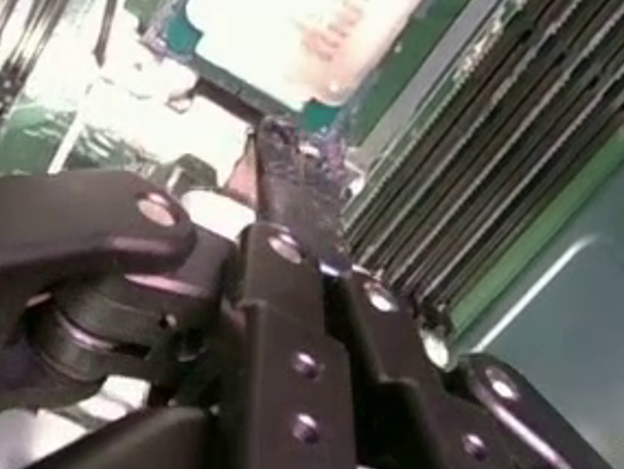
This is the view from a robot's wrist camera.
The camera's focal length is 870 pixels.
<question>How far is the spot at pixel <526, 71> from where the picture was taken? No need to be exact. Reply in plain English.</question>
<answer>Its depth is about 8 in.</answer>
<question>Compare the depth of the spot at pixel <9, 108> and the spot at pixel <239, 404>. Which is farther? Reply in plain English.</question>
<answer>That would be the spot at pixel <9, 108>.</answer>
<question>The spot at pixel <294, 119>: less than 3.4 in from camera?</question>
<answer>No</answer>
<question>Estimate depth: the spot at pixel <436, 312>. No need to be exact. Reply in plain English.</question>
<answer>It's roughly 9 in from the lens.</answer>
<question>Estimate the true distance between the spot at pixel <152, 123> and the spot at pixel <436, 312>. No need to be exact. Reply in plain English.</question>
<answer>roughly 4 in</answer>
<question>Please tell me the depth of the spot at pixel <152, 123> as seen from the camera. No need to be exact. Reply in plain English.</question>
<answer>I'd say 8 in.</answer>
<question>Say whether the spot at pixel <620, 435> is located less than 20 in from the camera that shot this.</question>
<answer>Yes</answer>
